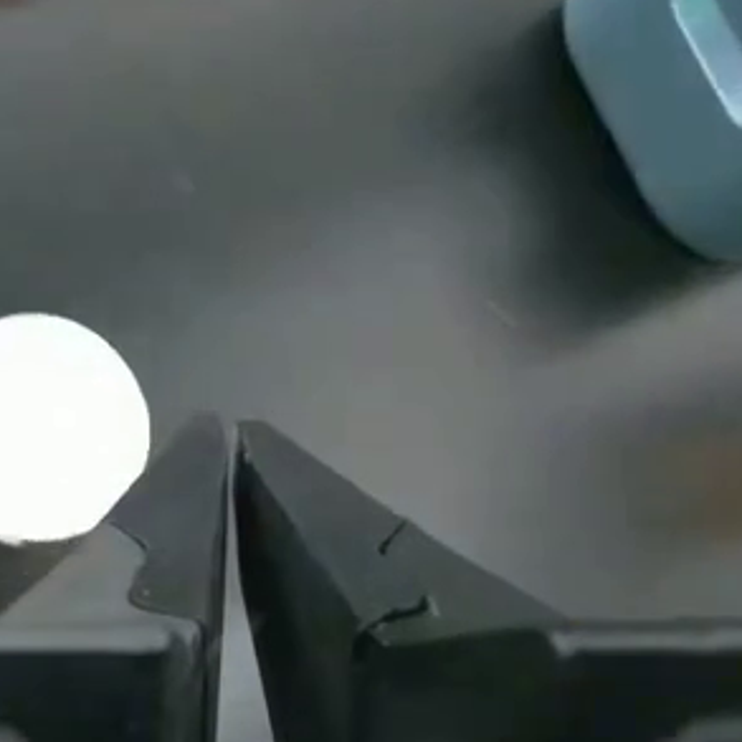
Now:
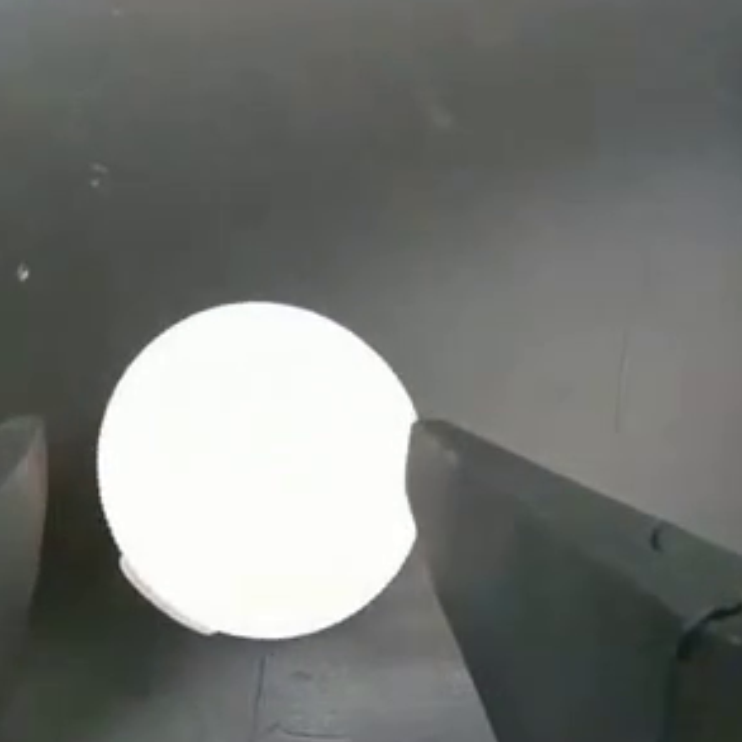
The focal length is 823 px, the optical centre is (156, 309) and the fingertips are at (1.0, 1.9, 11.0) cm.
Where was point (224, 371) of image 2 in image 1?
[12, 370]
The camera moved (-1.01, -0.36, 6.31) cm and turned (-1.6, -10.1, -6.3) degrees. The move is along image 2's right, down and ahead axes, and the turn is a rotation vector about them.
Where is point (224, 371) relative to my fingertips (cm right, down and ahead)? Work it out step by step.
Match in image 1: (12, 370)
Lens distortion: small
Corrected for the turn = (12, 370) rotated by (1.6, 10.1, 6.3) degrees = (154, 338)
Shift in x = 154 - 224 = -70 px
Pixels from centre = 154 - 156 = -2 px
Depth = (focal length · move right - pixels from centre · move ahead) / shift = (823 · (-1.01) - (-2) · 6.31) / (-70) = (-831.23 - (-12.62)) / (-70) = -818.61 / (-70) = 11.7 cm
Right of the camera = (x - centre x) · depth / focal length = (224 - 156) · 11.7 / 823 = 1.0 cm
Down from the camera = (y - centre y) · depth / focal length = (371 - 309) · 11.7 / 823 = 0.9 cm
From the fingertips = (right, down, depth) - fingertips = (1.0, 0.9, 11.7) - (1.0, 1.9, 11.0) = (0.0, -1.0, 0.7) cm
Would closing now pinch that exact spot? maybe
